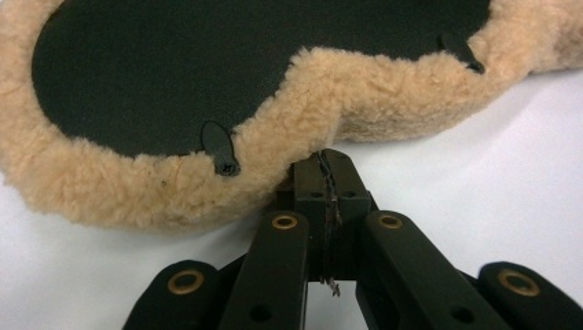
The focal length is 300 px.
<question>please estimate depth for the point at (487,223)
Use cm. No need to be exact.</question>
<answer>11 centimetres</answer>
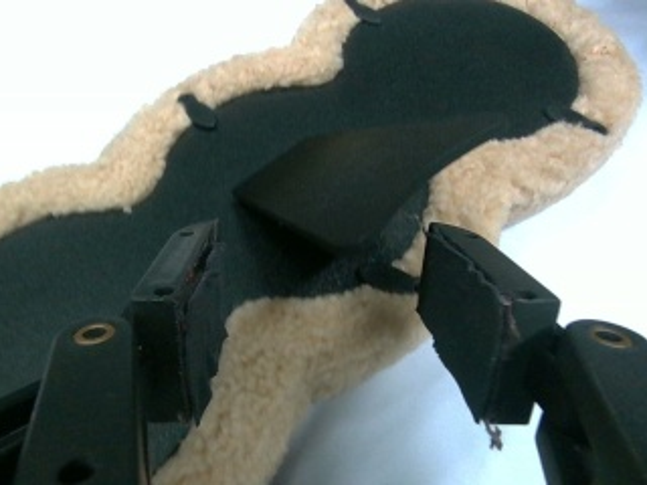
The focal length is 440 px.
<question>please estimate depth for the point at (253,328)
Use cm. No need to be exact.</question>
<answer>11 centimetres</answer>
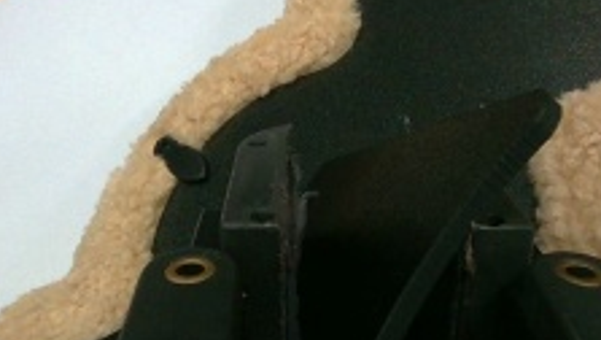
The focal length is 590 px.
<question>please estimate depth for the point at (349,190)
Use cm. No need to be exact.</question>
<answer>10 centimetres</answer>
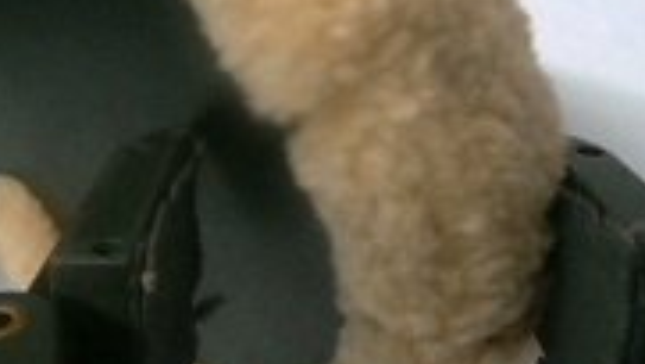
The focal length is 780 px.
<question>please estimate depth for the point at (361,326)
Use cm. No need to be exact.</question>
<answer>9 centimetres</answer>
